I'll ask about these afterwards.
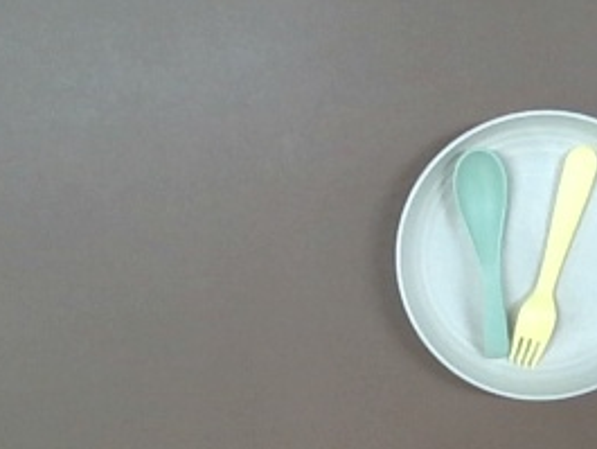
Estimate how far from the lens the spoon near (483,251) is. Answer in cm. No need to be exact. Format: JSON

{"result_cm": 60}

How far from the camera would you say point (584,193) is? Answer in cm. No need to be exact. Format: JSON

{"result_cm": 59}

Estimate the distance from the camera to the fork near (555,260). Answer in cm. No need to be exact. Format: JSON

{"result_cm": 59}

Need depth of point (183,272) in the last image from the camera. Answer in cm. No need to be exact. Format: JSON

{"result_cm": 65}

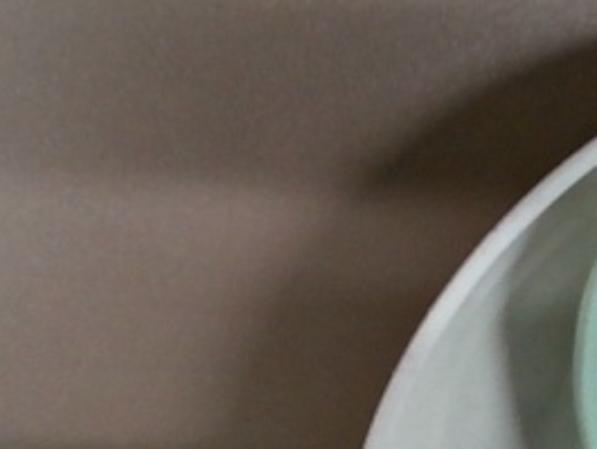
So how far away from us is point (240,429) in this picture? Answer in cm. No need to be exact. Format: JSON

{"result_cm": 16}

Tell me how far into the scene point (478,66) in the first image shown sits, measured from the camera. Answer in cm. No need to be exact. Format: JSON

{"result_cm": 60}

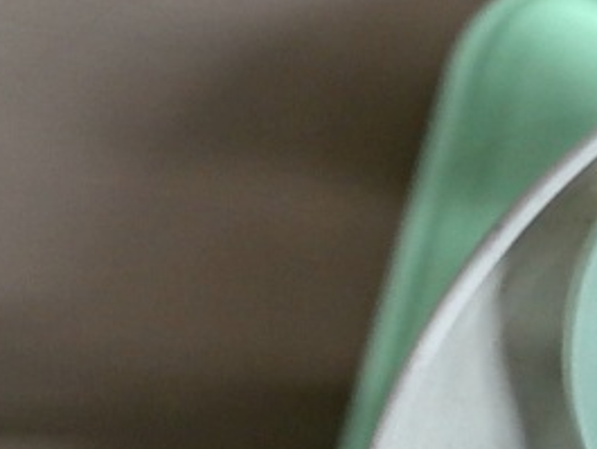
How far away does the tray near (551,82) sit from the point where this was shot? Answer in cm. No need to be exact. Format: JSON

{"result_cm": 23}

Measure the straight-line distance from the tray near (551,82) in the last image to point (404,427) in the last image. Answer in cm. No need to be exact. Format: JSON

{"result_cm": 12}

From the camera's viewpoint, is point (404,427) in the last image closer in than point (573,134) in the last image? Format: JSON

{"result": true}

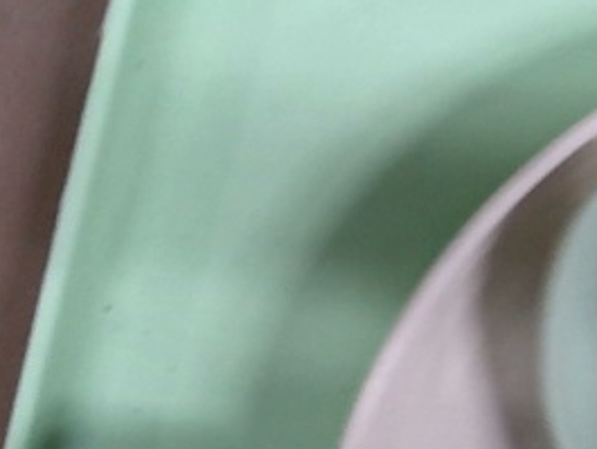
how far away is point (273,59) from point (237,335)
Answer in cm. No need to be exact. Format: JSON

{"result_cm": 5}

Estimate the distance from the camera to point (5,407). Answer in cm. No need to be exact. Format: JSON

{"result_cm": 15}

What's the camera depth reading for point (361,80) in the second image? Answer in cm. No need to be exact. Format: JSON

{"result_cm": 15}

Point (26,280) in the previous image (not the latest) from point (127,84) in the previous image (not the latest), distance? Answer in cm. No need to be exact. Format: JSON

{"result_cm": 5}

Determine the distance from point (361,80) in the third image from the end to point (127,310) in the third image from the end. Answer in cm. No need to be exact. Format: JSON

{"result_cm": 6}

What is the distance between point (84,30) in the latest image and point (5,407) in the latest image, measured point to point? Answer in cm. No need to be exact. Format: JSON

{"result_cm": 6}

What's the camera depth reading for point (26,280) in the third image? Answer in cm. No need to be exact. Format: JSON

{"result_cm": 22}

